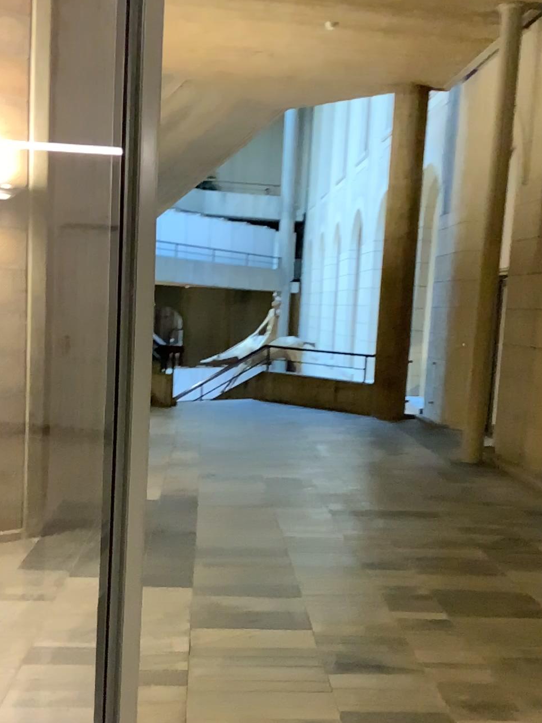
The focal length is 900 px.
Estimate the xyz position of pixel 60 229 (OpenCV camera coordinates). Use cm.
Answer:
(-43, -27, 189)

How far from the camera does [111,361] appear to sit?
1778 millimetres

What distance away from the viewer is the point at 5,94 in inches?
61.4

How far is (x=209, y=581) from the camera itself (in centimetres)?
494

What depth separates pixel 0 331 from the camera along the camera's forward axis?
1608mm

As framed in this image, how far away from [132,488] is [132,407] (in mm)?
162

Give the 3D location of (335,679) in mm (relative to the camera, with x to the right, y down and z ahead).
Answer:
(276, 1352, 3764)

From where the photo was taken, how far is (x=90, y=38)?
6.13 ft

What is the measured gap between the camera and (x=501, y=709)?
3.53m

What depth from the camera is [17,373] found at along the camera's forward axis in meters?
1.66

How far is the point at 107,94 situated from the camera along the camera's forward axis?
1867 millimetres

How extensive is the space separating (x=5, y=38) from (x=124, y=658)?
1.17 meters

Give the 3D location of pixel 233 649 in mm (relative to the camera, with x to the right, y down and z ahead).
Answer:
(-168, 1310, 4045)

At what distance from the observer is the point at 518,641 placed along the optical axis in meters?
4.29
